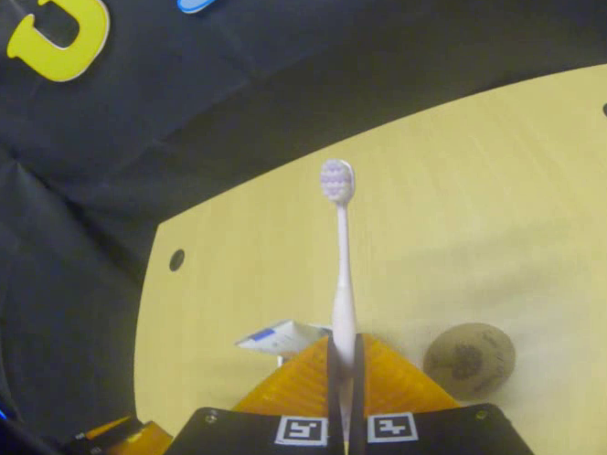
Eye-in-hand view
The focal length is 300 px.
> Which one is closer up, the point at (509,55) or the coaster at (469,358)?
the coaster at (469,358)
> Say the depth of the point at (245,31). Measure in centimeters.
~30.5 cm
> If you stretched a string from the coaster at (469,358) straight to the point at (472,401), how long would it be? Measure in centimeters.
~5.4 cm
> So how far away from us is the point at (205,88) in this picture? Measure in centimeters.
~39.4 cm
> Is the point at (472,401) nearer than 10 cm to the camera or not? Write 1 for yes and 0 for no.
0
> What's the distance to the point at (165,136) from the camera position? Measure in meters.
~0.484 m
